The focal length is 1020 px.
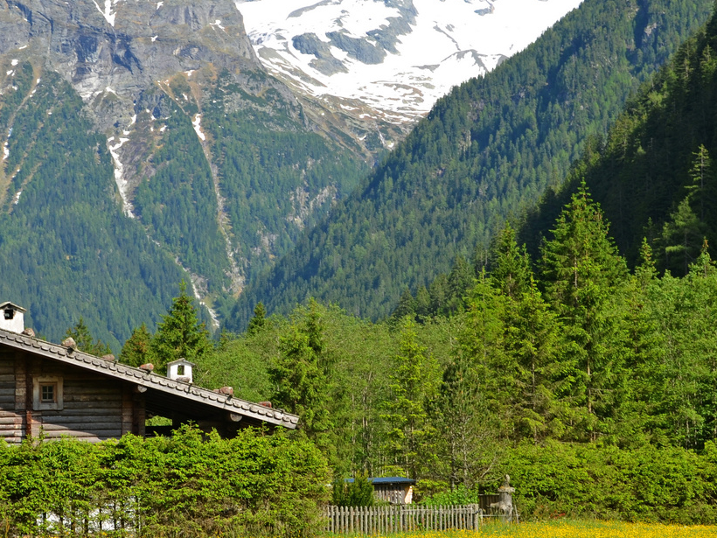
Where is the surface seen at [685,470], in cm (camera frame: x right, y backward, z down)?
(1299, -4056, 801)

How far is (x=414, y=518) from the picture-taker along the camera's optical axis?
30.9 m

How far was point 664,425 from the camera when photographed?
6047 centimetres

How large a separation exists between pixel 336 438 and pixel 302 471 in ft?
160

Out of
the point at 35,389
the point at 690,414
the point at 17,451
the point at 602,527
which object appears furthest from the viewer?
the point at 690,414

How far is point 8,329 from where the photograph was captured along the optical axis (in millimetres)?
28997

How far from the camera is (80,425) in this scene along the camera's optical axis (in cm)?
2944

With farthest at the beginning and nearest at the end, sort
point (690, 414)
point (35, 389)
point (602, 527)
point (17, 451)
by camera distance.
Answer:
point (690, 414) > point (602, 527) > point (35, 389) > point (17, 451)

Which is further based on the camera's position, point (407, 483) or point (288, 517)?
point (407, 483)

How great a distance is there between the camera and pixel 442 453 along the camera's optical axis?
50232 millimetres

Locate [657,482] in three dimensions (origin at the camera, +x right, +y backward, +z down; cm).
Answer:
(1180, -4024, 843)

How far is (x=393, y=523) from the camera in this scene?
3023 centimetres

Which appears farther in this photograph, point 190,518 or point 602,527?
point 602,527

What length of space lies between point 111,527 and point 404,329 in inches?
2181

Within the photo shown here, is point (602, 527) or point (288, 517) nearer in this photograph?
point (288, 517)

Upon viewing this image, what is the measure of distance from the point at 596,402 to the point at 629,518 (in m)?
20.4

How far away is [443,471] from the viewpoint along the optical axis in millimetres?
49960

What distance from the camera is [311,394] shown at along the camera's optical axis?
6749 centimetres

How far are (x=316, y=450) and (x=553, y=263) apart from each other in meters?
49.2

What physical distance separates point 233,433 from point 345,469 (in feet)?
155

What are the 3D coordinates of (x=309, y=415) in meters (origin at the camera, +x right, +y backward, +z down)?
(-3.18, -66.21, 9.56)

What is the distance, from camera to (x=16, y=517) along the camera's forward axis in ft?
78.9

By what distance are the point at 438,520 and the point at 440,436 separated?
1945cm
